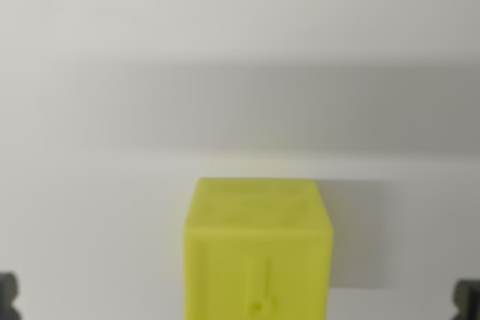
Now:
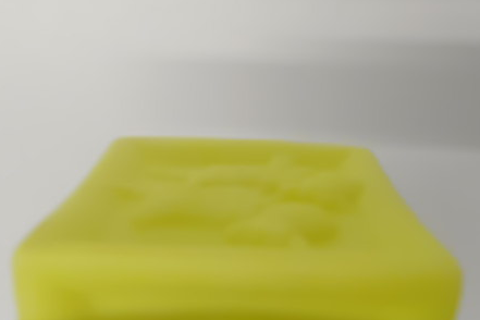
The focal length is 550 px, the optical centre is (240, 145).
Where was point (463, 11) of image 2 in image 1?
out of view
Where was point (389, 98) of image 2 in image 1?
[437, 245]
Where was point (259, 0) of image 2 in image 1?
[273, 133]
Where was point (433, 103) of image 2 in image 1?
out of view
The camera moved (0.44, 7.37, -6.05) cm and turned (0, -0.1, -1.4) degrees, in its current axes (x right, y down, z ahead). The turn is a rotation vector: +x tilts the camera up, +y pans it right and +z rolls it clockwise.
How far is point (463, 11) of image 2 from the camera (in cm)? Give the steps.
In image 1: out of view, so can't triangulate
Depth ≈ 29.7 cm
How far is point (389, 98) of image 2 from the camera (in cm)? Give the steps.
In image 1: (437, 245)
Lens distortion: small
Without the rotation = (437, 245) rotated by (0, 0.1, 1.4) degrees = (436, 250)
Shift in y = 250 - 98 = 152 px
Pixels from centre = 250 - 145 = 105 px
Depth = (focal length * move down - pixels from centre * move ahead) / shift = (550 * 7.37 - 105 * (-6.05)) / 152 = (4053.5 - (-635.25)) / 152 = 4688.75 / 152 = 30.8 cm
